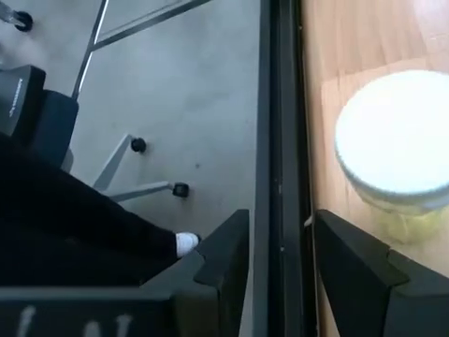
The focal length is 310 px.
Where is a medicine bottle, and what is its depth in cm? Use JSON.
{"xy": [416, 131], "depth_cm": 5.7}
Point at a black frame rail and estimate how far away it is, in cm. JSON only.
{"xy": [282, 111], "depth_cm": 14.7}
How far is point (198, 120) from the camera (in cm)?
134.3
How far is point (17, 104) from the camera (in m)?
0.70
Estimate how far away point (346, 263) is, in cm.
7.5
